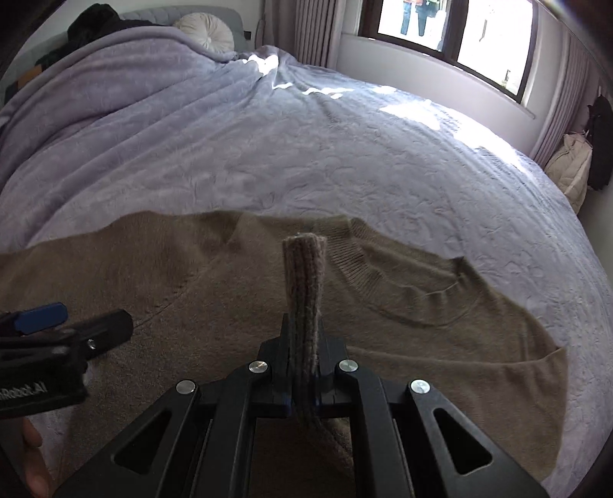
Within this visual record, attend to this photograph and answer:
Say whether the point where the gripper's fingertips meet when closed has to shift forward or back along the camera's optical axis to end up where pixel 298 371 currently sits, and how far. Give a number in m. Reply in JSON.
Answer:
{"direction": "back", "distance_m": 0.056}

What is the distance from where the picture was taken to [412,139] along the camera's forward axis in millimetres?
428

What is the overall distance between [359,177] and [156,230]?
250 mm

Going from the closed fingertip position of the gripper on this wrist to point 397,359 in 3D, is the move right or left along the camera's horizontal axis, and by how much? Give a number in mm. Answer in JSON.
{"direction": "right", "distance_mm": 66}

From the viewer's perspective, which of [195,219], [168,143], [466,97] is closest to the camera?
[195,219]

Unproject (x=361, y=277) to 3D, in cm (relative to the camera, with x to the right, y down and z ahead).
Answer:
(5.0, 1.3, 18.7)

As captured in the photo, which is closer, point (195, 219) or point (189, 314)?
point (189, 314)

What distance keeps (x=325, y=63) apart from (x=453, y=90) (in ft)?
2.954

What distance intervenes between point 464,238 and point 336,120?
14.33 inches

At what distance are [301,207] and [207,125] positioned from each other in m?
0.325

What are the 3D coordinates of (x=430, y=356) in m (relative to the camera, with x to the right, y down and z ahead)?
(0.096, 0.070, 0.145)

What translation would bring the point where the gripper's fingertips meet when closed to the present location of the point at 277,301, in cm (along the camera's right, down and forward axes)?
(-1.7, -0.8, 3.7)

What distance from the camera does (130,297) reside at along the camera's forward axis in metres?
0.148

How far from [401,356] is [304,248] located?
0.422 feet

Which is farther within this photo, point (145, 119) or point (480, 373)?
point (145, 119)

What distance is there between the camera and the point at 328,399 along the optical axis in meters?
0.063

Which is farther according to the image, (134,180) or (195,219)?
(134,180)

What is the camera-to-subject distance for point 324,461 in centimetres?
9.9

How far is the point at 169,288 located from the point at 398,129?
0.556 m

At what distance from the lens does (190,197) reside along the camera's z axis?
247mm

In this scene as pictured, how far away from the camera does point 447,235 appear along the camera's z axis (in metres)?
0.238

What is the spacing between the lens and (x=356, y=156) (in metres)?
0.331

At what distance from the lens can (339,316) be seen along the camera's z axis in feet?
0.535

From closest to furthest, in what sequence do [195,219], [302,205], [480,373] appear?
1. [480,373]
2. [195,219]
3. [302,205]

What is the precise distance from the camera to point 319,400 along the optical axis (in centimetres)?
6.3

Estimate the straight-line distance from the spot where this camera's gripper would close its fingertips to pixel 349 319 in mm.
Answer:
48

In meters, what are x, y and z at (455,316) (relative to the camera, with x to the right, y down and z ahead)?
(0.135, 0.048, 0.169)
